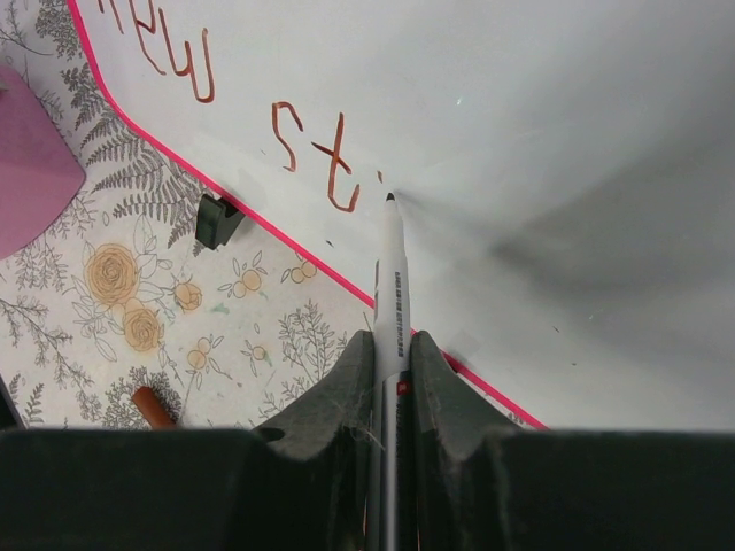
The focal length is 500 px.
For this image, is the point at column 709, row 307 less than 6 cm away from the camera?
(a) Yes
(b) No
(b)
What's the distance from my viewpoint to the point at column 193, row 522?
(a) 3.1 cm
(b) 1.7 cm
(a)
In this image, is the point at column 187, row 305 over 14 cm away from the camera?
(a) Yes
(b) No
(a)
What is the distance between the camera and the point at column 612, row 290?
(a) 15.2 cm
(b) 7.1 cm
(a)
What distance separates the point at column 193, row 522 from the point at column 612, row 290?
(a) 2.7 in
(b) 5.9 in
(b)
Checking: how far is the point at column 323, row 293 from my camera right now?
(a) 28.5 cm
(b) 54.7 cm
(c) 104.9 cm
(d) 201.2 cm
(a)
